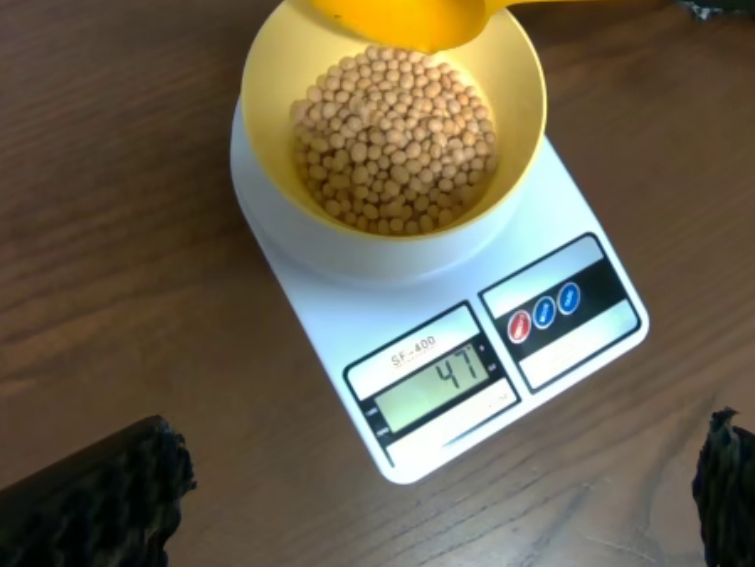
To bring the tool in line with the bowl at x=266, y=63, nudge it left.
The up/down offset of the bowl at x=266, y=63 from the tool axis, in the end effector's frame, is 2 inches up.
